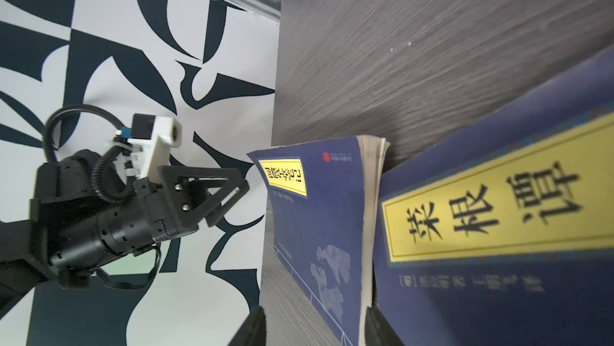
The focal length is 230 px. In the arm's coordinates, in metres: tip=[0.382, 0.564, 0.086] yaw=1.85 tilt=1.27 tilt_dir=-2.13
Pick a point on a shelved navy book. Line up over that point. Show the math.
Shelved navy book: at (518, 258)
Going straight down, the gripper lands at: (402, 309)
Error right in the picture ≈ 0.054 m
Error up in the picture ≈ 0.020 m
Picture right, in the arm's axes = (cos(yaw), sin(yaw)) = (cos(1.85), sin(1.85)) = (-0.276, 0.961)
Picture up, in the arm's axes = (-sin(yaw), cos(yaw)) = (-0.961, -0.276)
Move = error right * picture right + error up * picture up = 0.054 * (-0.276, 0.961) + 0.020 * (-0.961, -0.276) = (-0.034, 0.046) m
Goal = tip + move = (0.382, 0.564) + (-0.034, 0.046) = (0.348, 0.610) m
Length of the move = sqrt((-0.034)^2 + 0.046^2) = 0.057 m
Lined up already (within 0.02 m)? 0.057 >= 0.02, so no
